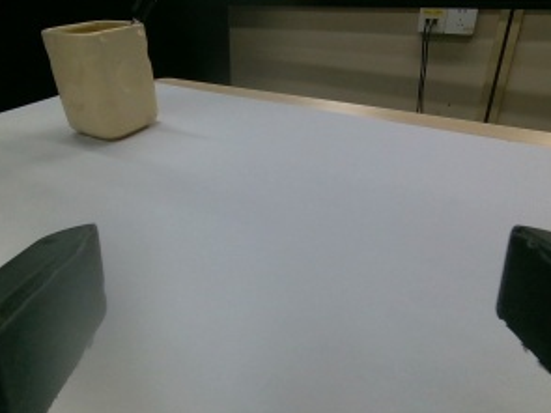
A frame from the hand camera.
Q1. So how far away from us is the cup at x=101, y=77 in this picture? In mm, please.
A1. About 391 mm.

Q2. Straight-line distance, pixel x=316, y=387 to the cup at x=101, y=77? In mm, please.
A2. 352 mm or so.

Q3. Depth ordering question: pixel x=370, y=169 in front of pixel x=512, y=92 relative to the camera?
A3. Yes.

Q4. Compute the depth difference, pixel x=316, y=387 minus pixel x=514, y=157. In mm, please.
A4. Looks like -183 mm.

